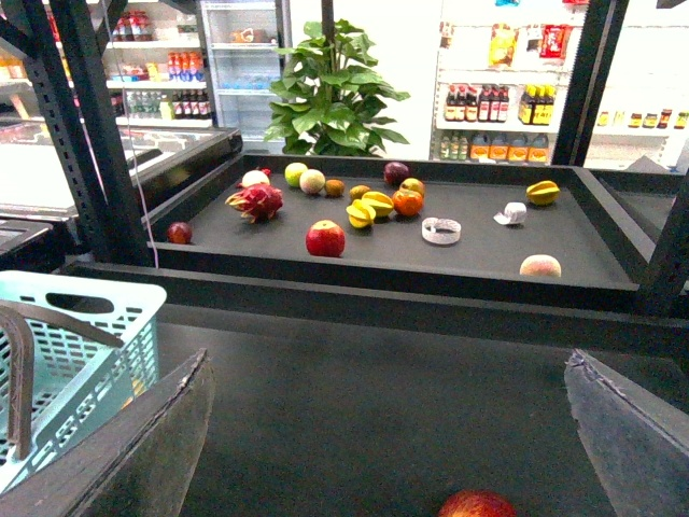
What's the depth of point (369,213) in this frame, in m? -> 1.132 m
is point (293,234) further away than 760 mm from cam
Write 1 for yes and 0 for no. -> 1
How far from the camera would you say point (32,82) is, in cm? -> 73.9 cm
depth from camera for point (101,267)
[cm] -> 85.5 cm
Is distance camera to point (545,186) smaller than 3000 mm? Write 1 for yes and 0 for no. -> 1
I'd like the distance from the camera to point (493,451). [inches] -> 22.6 in
